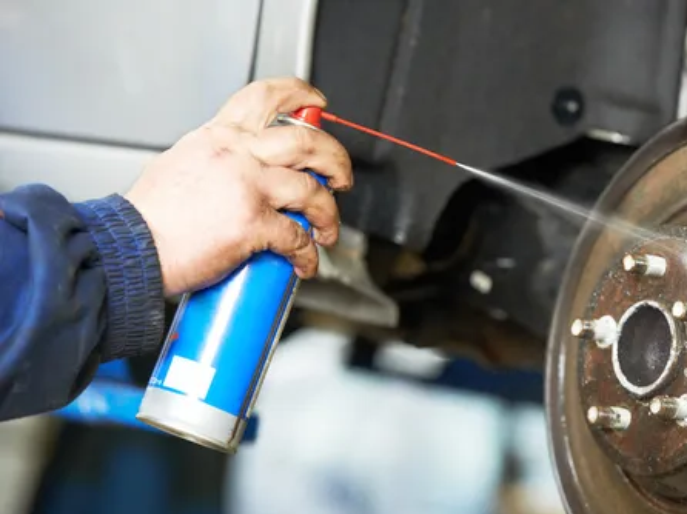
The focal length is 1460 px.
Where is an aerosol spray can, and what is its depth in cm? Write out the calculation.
Pixel: (225, 345)
Opposite edges: (182, 437), (318, 111)
Size in the image = √((318 - 182)² + (437 - 111)²) = 353 px
Real size ≈ 21.8 cm
Distance = focal length · real size / size in the image = 1460 · 21.8 / 353 = 90.2 cm
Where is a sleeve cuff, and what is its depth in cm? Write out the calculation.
Pixel: (127, 276)
Opposite edges: (113, 196), (140, 353)
Size in the image = √((140 - 113)² + (353 - 196)²) = 159 px
Real size ≈ 9.4 cm
Distance = focal length · real size / size in the image = 1460 · 9.4 / 159 = 86.3 cm
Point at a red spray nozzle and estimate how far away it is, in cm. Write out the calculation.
Pixel: (327, 116)
Opposite edges: (293, 111), (458, 163)
Size in the image = √((458 - 293)² + (163 - 111)²) = 173 px
Real size ≈ 10.9 cm
Distance = focal length · real size / size in the image = 1460 · 10.9 / 173 = 92.0 cm
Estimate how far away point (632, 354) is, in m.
0.894
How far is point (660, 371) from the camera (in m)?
0.871
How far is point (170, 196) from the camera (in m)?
0.878
